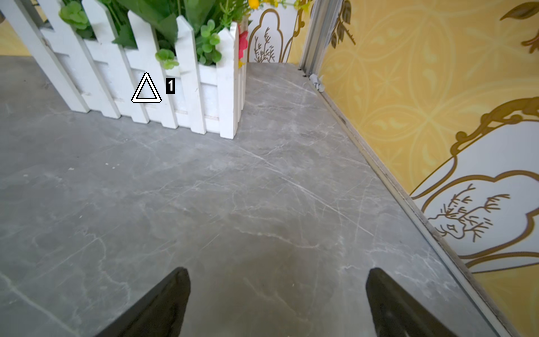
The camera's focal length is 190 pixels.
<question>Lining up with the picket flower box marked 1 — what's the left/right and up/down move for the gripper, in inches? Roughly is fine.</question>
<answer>Left by 6 inches, up by 3 inches</answer>
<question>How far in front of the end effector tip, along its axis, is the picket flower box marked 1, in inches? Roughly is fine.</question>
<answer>7 inches</answer>
